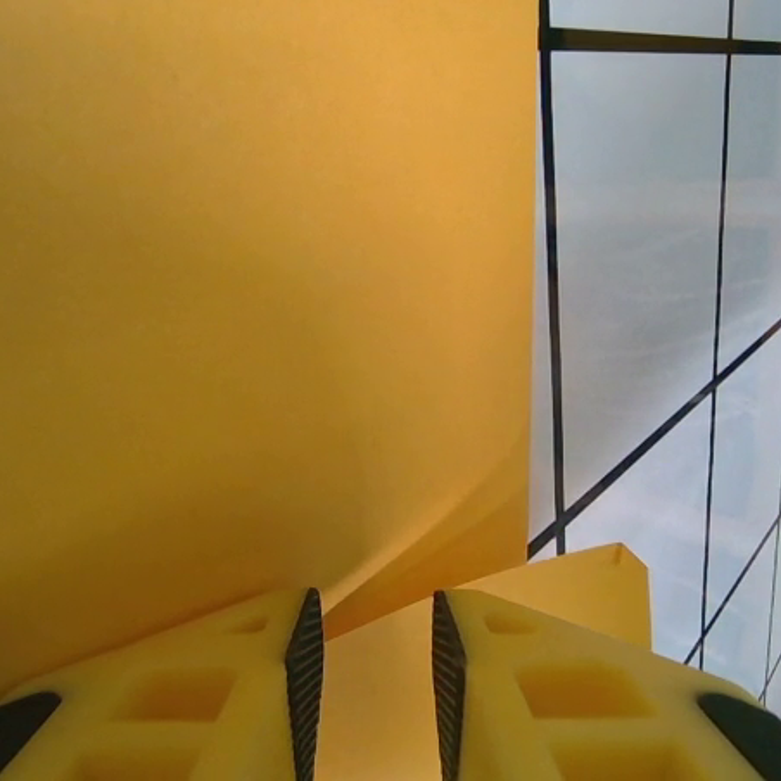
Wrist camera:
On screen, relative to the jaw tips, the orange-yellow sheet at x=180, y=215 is higher.
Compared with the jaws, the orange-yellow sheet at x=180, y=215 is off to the left.
